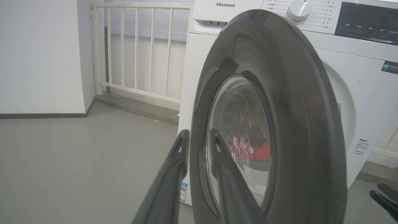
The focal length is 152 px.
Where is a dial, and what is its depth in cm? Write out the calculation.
Location: (300, 9)
Edges: (287, 11), (311, 11)
Size in pixels = 311 − 287 = 24 px
True size ≈ 5.6 cm
Distance from the camera = focal length × true size / size in pixels = 152 × 5.6 / 24 = 35.5 cm
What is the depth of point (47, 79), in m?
1.282
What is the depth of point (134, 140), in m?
1.198
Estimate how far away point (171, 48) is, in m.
1.373
